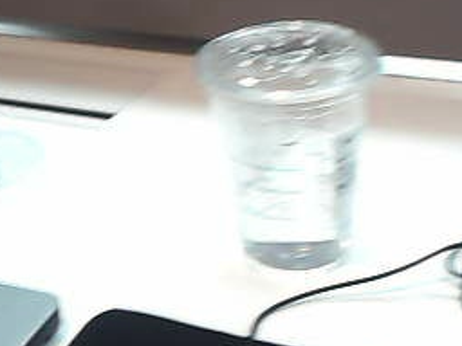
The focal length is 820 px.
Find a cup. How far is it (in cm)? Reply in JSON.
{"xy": [286, 81], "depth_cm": 39.9}
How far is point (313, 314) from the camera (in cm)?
43.1
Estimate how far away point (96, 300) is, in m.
0.451
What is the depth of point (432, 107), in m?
0.635
